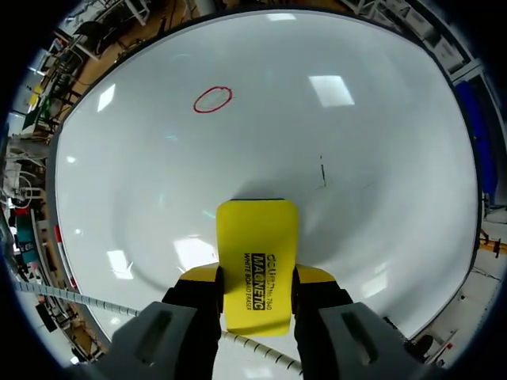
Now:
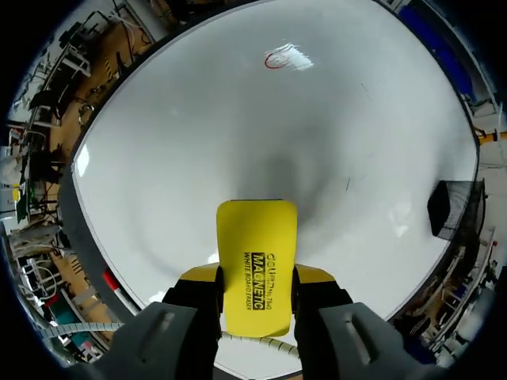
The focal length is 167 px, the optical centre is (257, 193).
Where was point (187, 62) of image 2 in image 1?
[142, 79]
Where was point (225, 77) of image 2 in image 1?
[152, 111]
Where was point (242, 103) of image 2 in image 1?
[148, 152]
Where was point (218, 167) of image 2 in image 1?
[115, 206]
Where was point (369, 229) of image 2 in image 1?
hidden
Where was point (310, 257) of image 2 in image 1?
hidden
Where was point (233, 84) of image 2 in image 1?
[152, 124]
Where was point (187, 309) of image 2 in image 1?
on the gripper
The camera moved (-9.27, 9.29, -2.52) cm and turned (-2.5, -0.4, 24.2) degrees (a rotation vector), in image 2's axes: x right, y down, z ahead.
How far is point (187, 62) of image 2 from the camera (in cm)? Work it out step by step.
Same point in image 1: (142, 79)
Lens distortion: too large to triangulate
Depth by eye: about 15.0 cm
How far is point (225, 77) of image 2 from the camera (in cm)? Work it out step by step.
Same point in image 1: (152, 111)
Lens distortion: too large to triangulate
Depth by eye: about 15.0 cm
